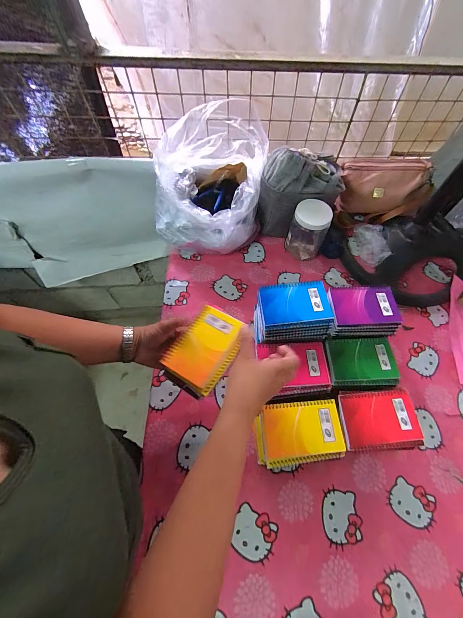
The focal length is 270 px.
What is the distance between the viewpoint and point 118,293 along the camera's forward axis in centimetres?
124.8

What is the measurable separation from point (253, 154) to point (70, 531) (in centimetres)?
78.7

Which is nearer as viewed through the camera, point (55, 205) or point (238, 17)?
point (55, 205)

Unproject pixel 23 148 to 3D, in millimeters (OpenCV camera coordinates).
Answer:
(-536, -430, 722)

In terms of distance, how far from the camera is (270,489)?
56.1 centimetres

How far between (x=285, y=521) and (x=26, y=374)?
0.519 metres

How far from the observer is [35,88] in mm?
657

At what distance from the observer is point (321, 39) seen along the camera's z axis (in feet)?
3.251

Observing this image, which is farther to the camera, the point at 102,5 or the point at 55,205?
the point at 102,5

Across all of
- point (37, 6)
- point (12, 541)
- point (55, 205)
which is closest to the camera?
point (12, 541)

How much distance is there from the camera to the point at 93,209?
0.887 metres

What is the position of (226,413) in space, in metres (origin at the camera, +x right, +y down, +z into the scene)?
(-0.002, 0.122, 0.347)

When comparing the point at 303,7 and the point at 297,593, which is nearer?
the point at 297,593

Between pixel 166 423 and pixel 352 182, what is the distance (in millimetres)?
808

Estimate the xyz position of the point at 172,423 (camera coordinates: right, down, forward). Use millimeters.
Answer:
(-118, 232, 613)

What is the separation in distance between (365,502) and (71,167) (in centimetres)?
107.1

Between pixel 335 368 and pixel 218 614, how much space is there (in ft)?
1.448

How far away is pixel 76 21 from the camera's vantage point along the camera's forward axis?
47.5 centimetres

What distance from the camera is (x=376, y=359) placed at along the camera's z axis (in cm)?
52.3

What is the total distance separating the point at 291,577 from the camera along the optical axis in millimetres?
507

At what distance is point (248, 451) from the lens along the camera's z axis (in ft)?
1.909

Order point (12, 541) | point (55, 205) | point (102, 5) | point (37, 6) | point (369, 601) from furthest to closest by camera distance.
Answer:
point (102, 5), point (55, 205), point (37, 6), point (369, 601), point (12, 541)

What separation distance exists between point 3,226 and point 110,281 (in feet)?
1.305
